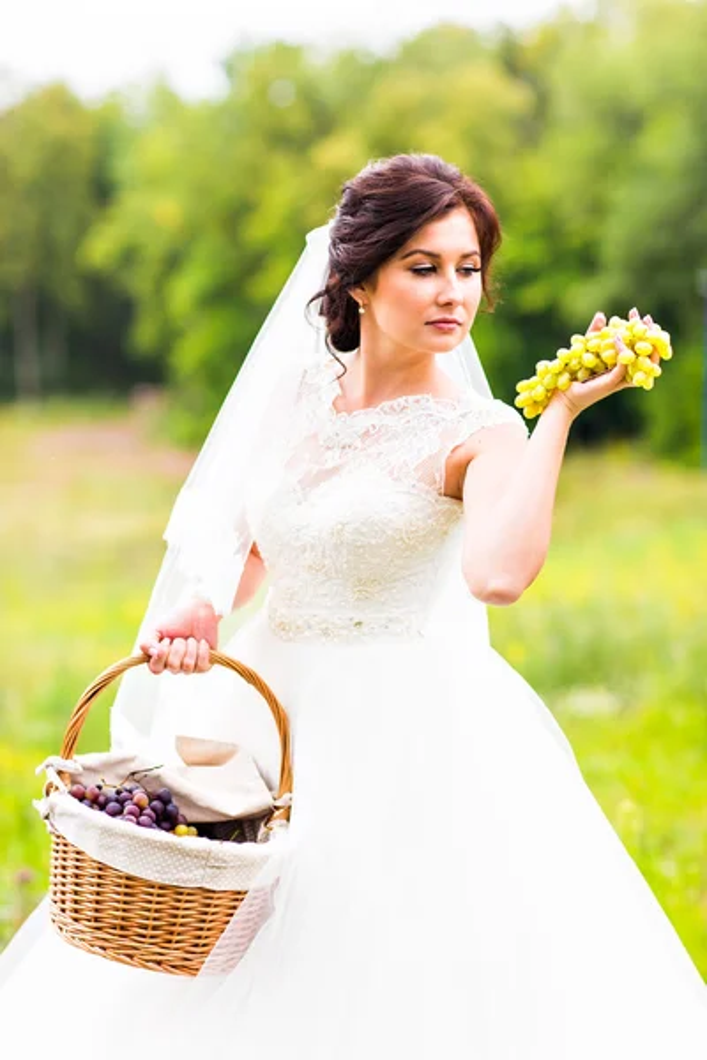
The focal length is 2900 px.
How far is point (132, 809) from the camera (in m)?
4.489
